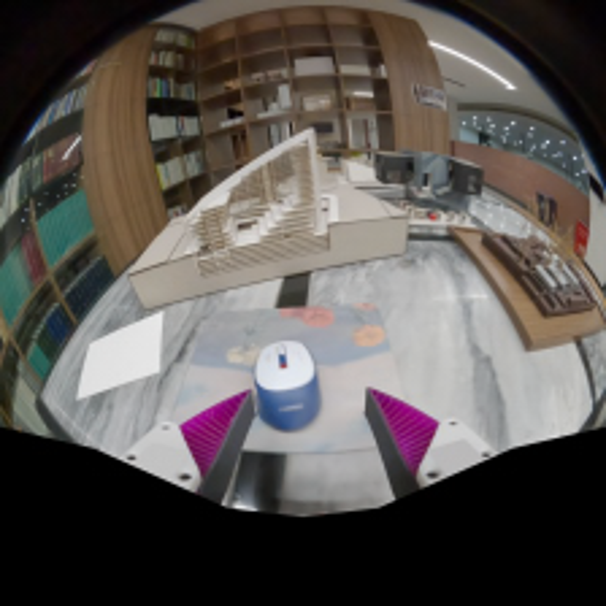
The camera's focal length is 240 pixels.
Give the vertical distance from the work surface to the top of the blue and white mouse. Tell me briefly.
Its top is 1.7 in up.

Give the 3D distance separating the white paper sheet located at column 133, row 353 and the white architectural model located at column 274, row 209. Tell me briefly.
That's roughly 14.0 in.

